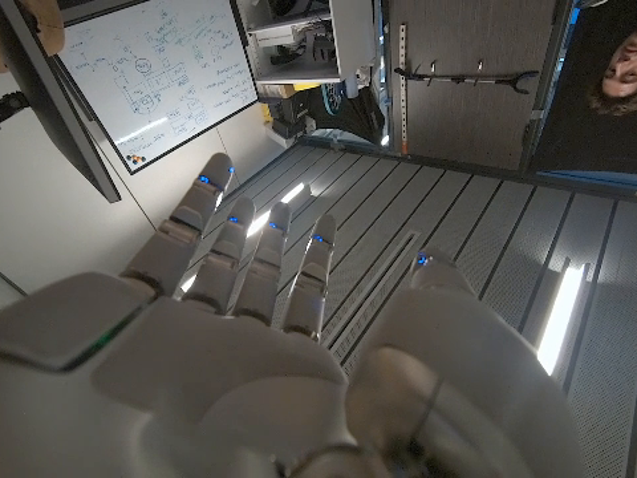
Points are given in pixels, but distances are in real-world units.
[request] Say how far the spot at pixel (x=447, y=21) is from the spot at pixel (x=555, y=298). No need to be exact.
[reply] 1.6 m
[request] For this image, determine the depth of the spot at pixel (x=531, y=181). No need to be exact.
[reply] 2.2 m
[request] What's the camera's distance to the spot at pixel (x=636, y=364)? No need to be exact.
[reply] 1.3 m
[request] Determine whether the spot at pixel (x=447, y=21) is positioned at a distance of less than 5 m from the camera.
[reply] yes
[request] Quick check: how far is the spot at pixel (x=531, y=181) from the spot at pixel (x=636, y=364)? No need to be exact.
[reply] 1.3 m
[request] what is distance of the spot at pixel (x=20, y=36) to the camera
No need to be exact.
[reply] 0.5 m
